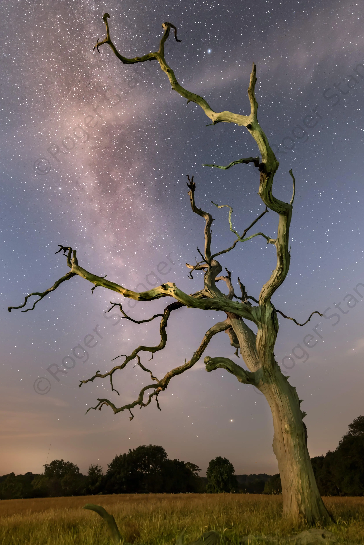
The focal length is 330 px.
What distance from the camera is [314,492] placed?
891 centimetres

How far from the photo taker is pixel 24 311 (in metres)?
10.3

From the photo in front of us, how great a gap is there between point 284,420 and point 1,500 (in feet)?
63.3

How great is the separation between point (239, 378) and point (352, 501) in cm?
1076

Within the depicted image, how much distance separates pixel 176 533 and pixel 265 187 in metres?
8.78

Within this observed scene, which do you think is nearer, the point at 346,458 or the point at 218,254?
the point at 218,254

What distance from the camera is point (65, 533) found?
7.74 metres

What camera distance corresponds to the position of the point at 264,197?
9.00 metres

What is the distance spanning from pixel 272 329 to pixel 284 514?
5075mm

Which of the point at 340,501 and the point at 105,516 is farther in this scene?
the point at 340,501

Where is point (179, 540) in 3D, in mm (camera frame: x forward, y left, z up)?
(6281, 40, -5166)

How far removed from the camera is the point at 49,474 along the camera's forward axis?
5662 centimetres

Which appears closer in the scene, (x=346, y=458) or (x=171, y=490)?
(x=346, y=458)

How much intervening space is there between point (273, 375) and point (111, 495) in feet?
71.7

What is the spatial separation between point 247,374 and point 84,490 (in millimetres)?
41279

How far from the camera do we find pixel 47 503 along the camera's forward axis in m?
15.3

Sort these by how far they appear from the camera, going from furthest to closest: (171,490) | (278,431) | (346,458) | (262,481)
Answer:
(262,481) > (171,490) > (346,458) > (278,431)

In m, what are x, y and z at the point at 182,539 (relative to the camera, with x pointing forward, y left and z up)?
(6.55, 0.00, -5.36)

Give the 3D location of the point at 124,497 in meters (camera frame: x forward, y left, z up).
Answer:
(20.47, 3.59, -14.13)

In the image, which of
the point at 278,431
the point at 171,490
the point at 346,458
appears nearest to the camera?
the point at 278,431

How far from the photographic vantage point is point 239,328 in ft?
37.7

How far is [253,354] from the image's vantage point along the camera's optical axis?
1088cm

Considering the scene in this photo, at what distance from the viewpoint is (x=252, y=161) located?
27.3 ft
